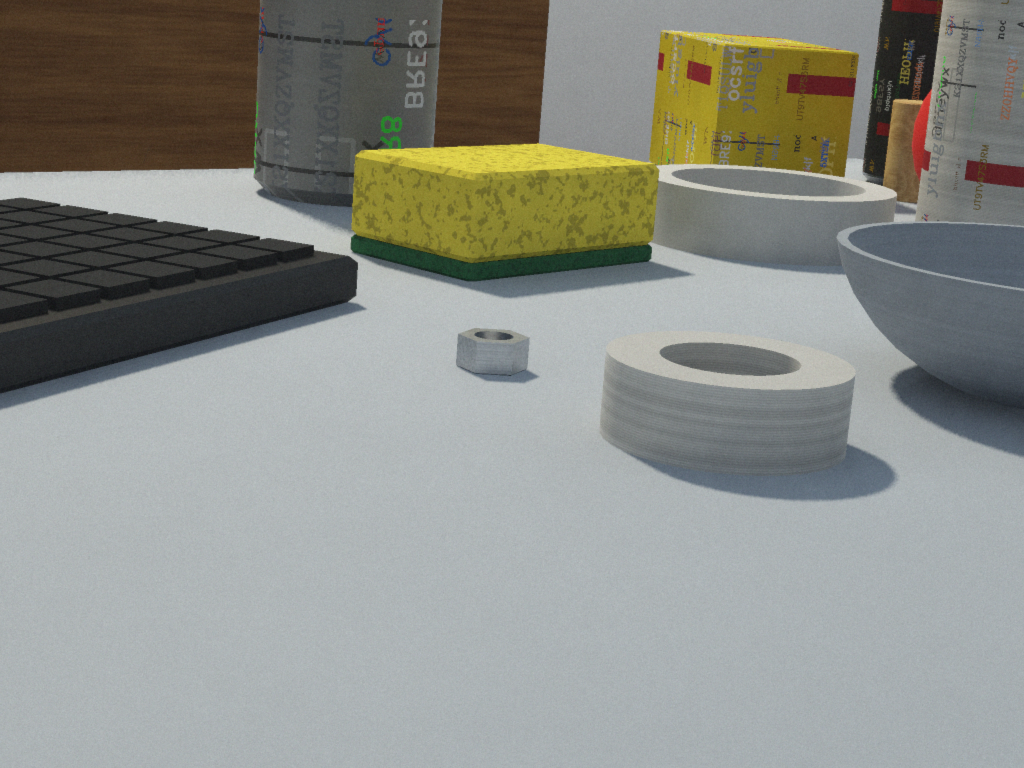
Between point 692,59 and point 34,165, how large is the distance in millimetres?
430

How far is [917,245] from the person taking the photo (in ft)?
1.687

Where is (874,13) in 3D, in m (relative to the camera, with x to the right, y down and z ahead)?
(0.710, -0.725, 3.448)

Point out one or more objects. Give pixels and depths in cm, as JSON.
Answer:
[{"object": "nut", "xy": [492, 351], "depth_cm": 44.5}, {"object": "box", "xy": [752, 102], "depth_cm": 82.5}]

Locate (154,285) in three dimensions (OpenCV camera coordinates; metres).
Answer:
(-0.092, -0.025, 0.452)

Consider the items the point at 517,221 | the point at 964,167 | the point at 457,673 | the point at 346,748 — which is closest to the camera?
the point at 346,748

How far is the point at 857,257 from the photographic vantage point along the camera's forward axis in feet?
1.483

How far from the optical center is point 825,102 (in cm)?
83.1

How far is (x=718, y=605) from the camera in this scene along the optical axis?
297 millimetres

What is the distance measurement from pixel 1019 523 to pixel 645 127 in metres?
3.259

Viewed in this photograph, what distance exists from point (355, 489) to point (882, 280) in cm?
16.5

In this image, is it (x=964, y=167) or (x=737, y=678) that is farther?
(x=964, y=167)

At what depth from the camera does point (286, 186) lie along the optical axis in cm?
70.5

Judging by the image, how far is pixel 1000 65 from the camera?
0.622 metres

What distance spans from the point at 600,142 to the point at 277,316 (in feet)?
10.310

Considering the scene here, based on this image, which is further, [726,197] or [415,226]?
[726,197]

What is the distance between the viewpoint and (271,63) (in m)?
0.701

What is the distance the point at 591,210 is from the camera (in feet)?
1.974
